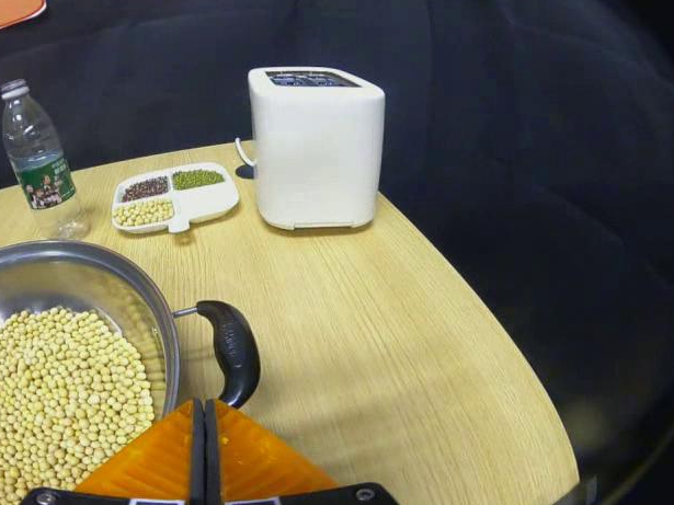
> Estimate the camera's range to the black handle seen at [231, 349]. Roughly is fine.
15 centimetres.
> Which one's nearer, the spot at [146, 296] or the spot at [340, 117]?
The spot at [146, 296].
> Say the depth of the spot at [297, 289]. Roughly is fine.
30 centimetres.
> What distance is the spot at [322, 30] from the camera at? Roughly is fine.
58 centimetres.
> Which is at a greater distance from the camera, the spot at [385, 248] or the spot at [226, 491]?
The spot at [385, 248].
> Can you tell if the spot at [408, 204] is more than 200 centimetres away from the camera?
No.
